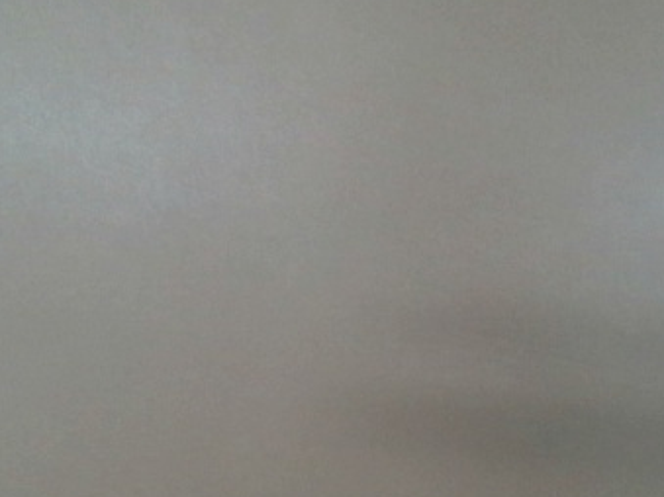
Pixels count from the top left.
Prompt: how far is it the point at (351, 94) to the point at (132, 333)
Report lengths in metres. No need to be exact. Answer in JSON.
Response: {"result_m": 0.27}

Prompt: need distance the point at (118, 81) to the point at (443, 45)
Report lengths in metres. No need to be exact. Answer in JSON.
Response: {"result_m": 0.27}

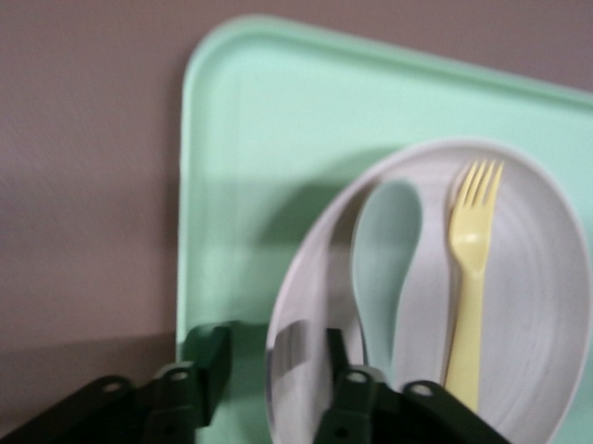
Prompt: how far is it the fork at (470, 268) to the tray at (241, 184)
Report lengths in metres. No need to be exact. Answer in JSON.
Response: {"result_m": 0.13}

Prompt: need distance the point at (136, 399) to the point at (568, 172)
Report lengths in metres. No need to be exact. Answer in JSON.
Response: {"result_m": 0.27}

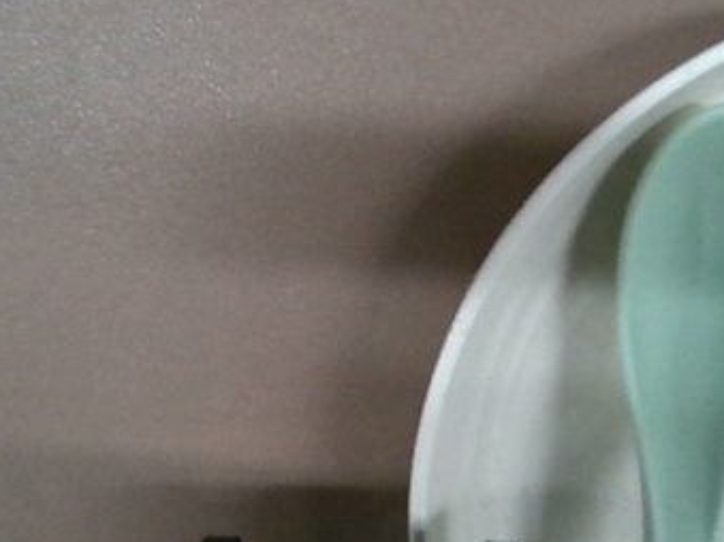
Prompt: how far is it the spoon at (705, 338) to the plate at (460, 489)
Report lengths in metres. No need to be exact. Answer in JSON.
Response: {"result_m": 0.06}

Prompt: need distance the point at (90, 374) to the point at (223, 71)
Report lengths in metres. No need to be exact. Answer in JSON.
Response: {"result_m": 0.07}

